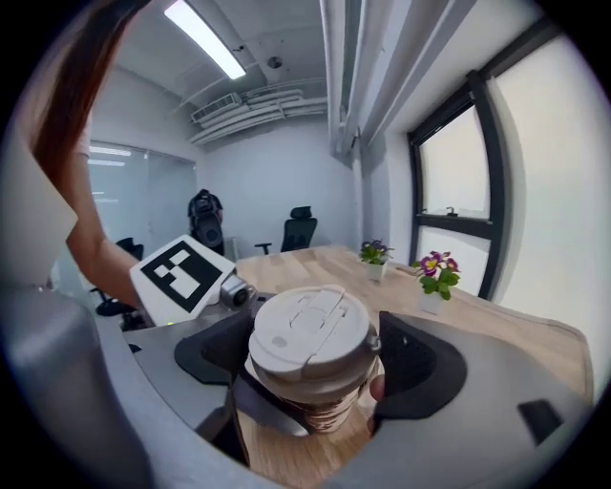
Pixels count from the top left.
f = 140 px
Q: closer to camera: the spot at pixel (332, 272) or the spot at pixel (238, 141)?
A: The spot at pixel (332, 272)
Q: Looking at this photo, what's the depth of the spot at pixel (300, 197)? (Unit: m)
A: Around 2.49 meters
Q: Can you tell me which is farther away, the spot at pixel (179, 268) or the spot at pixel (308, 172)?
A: The spot at pixel (308, 172)
